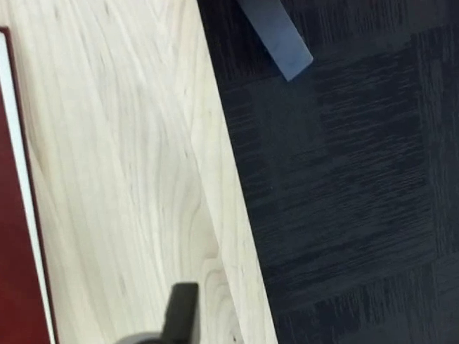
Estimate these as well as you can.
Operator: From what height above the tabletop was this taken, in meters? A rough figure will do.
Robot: 0.31 m
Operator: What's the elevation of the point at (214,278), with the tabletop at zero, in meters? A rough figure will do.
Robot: 0.00 m
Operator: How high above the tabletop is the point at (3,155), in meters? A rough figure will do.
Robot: 0.04 m
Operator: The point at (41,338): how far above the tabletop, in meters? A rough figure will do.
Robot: 0.04 m
